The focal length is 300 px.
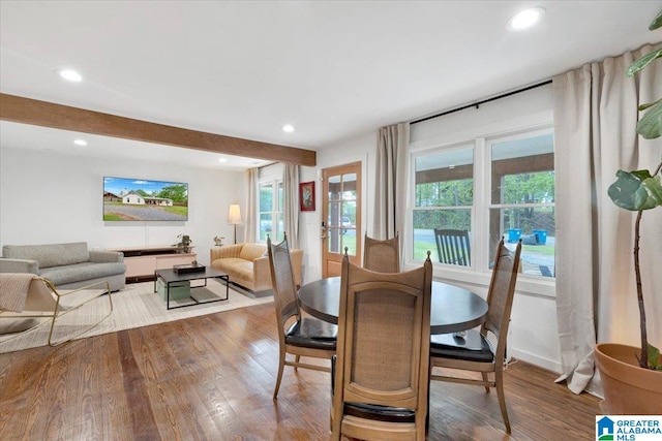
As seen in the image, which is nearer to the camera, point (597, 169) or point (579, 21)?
point (579, 21)

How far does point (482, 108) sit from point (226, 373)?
3.23 metres

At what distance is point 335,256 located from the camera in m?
4.47

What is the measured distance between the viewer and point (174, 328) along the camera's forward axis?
10.5 ft

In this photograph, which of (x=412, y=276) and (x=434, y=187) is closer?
(x=412, y=276)

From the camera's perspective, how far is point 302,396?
2025mm

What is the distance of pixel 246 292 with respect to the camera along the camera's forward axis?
15.5 ft

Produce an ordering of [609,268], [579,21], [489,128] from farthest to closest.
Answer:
[489,128] > [609,268] > [579,21]

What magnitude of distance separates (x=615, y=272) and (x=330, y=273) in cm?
323

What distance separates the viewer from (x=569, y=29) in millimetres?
1767

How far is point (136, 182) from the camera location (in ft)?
18.9

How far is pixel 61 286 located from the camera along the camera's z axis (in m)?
4.11

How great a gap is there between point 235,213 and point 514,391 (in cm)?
587

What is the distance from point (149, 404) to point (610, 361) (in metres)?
2.67

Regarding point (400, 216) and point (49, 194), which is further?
point (49, 194)

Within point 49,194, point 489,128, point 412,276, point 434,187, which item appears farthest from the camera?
point 49,194

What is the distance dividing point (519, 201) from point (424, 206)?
3.16 feet

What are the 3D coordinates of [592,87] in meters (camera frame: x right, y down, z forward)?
(1.88, -0.96, 2.14)

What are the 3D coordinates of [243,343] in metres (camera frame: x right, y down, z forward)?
(-0.84, 1.18, 2.86)

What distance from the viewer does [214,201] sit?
266 inches

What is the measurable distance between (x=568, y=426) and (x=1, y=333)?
482 centimetres

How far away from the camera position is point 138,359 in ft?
8.17

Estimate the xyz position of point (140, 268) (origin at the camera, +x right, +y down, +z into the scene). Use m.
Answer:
(-3.43, 0.85, 5.33)
